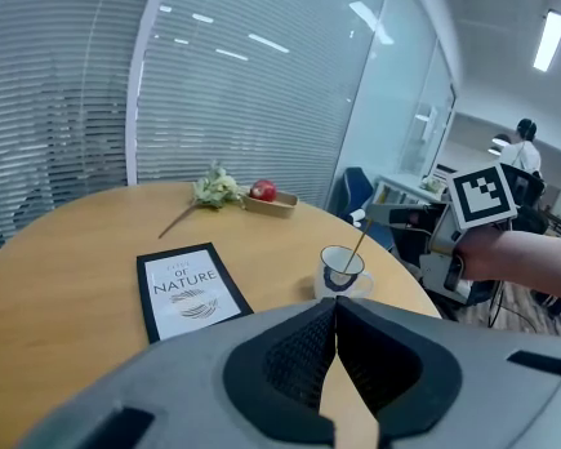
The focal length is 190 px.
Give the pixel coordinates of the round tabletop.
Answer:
(50, 285)

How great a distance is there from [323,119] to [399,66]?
900 millimetres

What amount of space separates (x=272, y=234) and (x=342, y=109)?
916 millimetres

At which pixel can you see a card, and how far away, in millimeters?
(188, 293), 318 millimeters

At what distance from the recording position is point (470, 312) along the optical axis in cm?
109.2

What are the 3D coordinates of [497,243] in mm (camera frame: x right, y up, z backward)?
(229, -29, -131)

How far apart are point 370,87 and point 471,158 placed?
345.0cm

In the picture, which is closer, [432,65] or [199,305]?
[199,305]

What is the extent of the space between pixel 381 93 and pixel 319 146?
0.676 m

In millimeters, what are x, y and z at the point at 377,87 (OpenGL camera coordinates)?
(620, 940, -1016)

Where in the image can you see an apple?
(263,191)

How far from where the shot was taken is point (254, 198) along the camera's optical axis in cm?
61.8

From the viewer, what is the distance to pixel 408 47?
0.944 m

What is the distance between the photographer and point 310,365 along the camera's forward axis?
0.085 meters

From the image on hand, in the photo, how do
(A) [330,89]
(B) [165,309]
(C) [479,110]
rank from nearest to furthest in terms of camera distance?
(B) [165,309]
(A) [330,89]
(C) [479,110]

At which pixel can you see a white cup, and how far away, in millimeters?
[337, 271], 287 millimeters

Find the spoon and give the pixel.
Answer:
(355,249)

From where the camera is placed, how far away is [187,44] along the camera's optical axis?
487mm

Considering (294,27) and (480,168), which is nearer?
(480,168)

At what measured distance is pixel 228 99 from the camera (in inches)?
26.51

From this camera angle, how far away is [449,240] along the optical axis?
0.158 meters

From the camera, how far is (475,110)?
1978 mm
